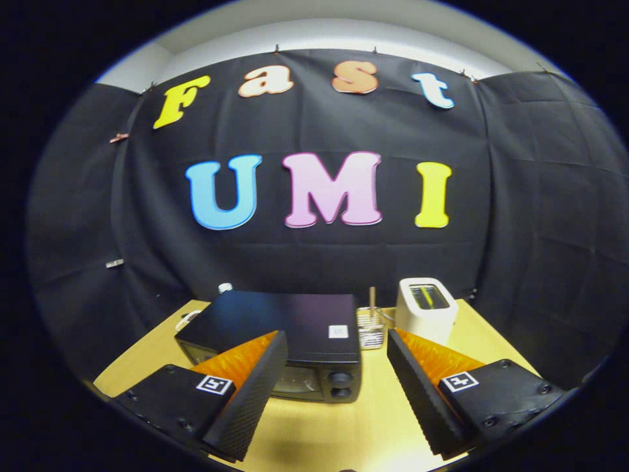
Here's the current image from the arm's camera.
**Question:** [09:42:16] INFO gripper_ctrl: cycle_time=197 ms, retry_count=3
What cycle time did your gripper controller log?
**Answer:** The logged cycle time was 197 ms.

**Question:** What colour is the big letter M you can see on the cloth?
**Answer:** The letter M is pink.

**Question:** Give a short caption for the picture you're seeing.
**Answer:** Gripper facing a tabletop with kitchen appliances

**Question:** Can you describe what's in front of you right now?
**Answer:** I'm looking through a round, wide-angle view at a light wooden table, with my two gripper fingers reaching in from the bottom. A black box-shaped appliance with knobs sits on the table, along with a white appliance with an open top. Behind them hangs a dark cloth decorated with large colourful letters.

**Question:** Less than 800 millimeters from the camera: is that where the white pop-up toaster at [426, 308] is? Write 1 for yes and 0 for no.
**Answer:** 1

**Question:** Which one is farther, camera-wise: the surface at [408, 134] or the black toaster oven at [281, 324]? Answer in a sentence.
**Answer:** Comparing the black toaster oven at [281, 324] and the surface at [408, 134], the more distant object is the surface at [408, 134].

